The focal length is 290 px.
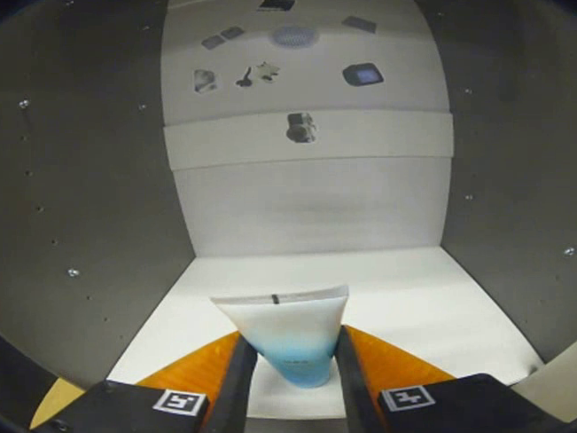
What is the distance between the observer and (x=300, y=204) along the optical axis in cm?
40.7

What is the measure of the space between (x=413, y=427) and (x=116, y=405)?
0.274 ft

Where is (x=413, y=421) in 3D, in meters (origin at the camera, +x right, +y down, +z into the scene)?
(0.033, 0.060, 0.051)

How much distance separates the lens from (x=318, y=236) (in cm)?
42.1

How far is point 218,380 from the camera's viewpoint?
8.5 centimetres

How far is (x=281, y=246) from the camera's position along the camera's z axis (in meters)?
0.429

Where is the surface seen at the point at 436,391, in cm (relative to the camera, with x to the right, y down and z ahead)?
(4.4, 5.9, 6.3)

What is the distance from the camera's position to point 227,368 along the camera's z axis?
0.094 m

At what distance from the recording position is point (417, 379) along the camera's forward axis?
3.10 inches

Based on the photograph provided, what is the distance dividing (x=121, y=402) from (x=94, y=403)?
10mm

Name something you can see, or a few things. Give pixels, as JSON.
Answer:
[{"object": "white back panel", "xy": [308, 204]}, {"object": "white floor", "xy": [429, 302]}, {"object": "open cabinet", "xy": [56, 185]}]

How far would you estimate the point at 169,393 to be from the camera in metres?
0.067

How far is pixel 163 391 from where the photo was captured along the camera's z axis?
0.067 meters
